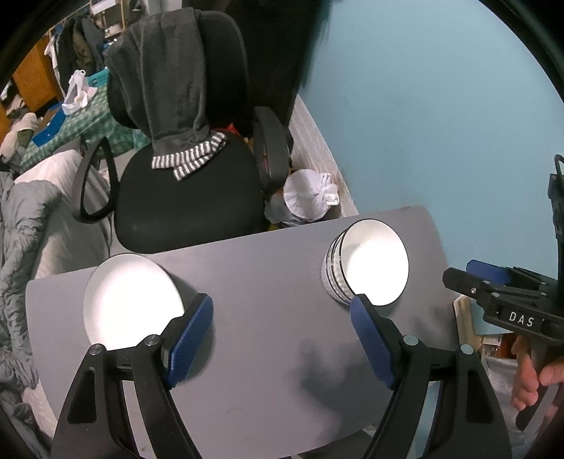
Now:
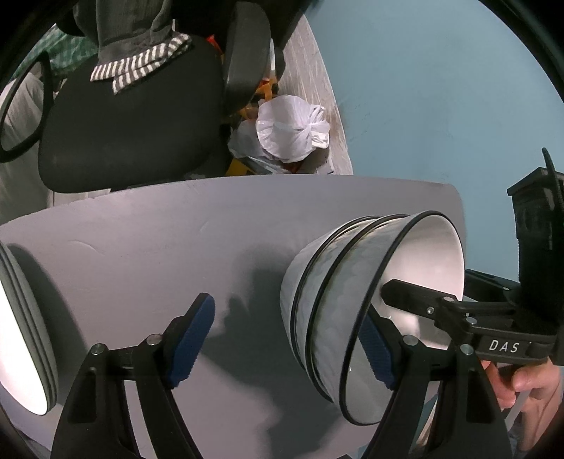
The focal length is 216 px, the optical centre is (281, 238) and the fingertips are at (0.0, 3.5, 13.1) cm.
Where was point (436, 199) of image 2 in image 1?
[407, 218]
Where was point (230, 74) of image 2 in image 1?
[269, 167]
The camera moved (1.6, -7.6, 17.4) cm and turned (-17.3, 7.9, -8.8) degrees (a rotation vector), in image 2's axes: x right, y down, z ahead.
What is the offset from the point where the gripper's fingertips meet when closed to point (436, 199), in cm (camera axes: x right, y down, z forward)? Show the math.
Match in image 1: (407, 218)
Lens distortion: too large to triangulate
Depth ≈ 22.4 cm
Right of the camera ≈ 20.2 cm
Down from the camera ≈ -5.0 cm
From the fingertips = (right, down, depth) − fingertips = (20.2, -5.0, 22.4) − (0.0, 3.5, 13.1) = (20.2, -8.5, 9.3) cm
Would closing now pinch that exact spot? no
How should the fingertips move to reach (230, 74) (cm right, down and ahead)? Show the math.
Match in image 1: (269, 167)
Lens distortion: too large to triangulate
Depth ≈ 20.6 cm
Right of the camera ≈ -6.3 cm
Down from the camera ≈ -20.3 cm
From the fingertips = (right, down, depth) − fingertips = (-6.3, -20.3, 20.6) − (0.0, 3.5, 13.1) = (-6.3, -23.8, 7.5) cm
Would closing now pinch that exact spot? no
